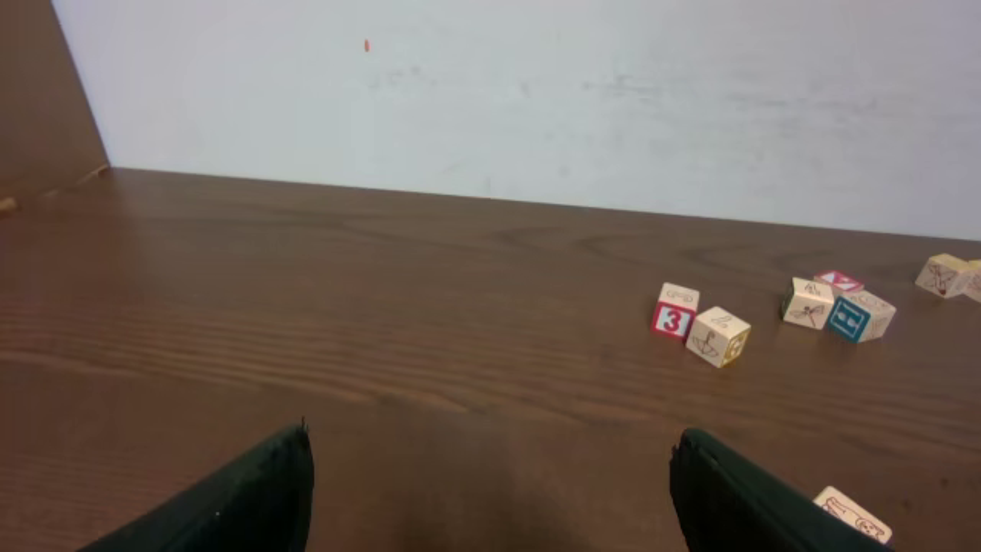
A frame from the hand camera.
the number-four block at (x=676, y=308) lateral displacement from the gripper axis (cm; use signs: + is right): 14.1
the number-four block at (x=676, y=308) depth along approach from the fingertips (cm): 26.4
